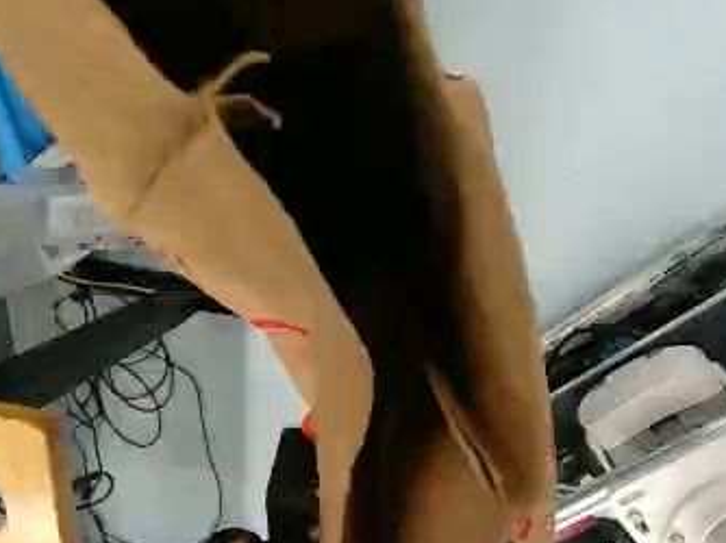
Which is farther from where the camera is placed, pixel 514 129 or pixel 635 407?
pixel 514 129

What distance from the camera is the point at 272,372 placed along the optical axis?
3.968ft

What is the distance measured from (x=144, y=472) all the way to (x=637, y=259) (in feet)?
4.311

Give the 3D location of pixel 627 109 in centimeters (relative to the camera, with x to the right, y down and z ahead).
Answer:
(46.1, -27.8, 94.1)

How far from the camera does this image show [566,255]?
101.6 cm

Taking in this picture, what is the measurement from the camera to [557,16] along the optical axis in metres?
0.936

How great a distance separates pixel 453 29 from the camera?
976 mm

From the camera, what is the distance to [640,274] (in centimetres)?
93.5

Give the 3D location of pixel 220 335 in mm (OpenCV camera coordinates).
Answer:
(-336, 156, 1219)

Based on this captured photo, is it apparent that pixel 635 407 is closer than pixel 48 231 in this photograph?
Yes

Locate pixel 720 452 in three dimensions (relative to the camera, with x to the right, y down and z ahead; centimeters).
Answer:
(33.6, 17.1, 47.2)

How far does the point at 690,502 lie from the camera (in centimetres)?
48.3

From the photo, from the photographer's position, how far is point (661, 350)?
0.637m

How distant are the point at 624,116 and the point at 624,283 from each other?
29.3cm

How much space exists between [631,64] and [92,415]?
147.1 cm

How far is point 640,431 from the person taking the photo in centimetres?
60.9

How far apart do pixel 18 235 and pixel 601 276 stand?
3.529ft

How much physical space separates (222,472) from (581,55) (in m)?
1.223

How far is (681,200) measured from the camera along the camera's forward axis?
95.1cm

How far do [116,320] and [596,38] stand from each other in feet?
3.149
